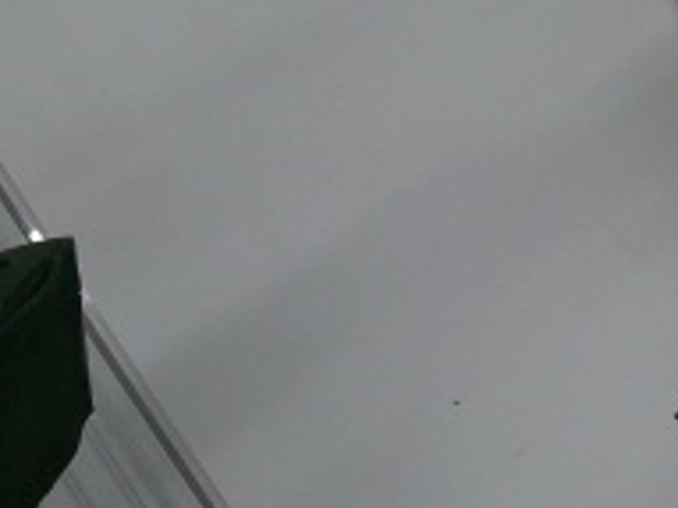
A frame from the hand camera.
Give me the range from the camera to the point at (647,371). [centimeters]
23.3 centimeters
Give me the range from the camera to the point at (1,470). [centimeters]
7.9 centimeters
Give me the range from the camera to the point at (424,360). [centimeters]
21.8 centimeters
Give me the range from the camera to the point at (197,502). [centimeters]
19.0 centimeters
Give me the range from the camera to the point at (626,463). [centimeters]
22.1 centimeters
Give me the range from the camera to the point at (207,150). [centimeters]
22.6 centimeters
